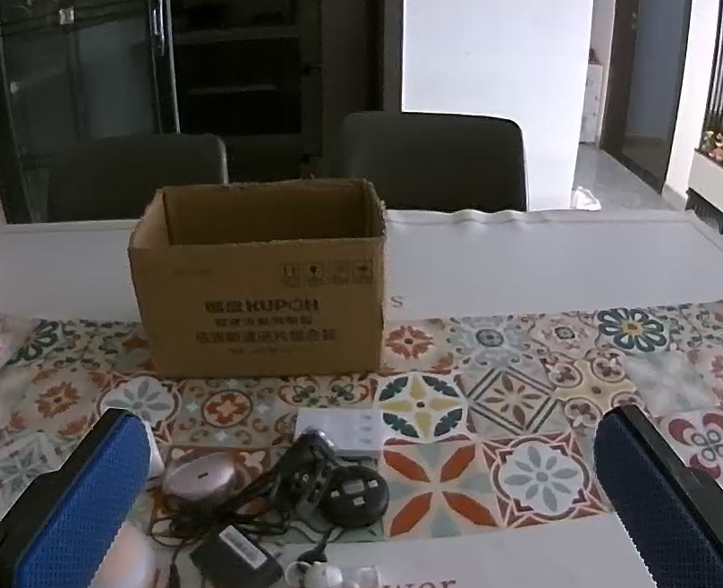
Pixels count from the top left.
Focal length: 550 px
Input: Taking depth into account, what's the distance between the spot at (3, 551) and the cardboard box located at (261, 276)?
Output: 42.1 cm
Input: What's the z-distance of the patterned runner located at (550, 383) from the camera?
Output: 53.8 cm
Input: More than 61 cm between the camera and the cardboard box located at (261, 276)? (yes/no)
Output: no
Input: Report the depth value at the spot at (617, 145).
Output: 362.4 cm
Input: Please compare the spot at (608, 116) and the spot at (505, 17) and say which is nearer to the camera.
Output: the spot at (505, 17)
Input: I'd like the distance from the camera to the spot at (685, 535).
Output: 7.3 cm
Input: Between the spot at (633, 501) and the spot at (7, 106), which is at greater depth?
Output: the spot at (7, 106)
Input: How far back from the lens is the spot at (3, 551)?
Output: 6.5 cm
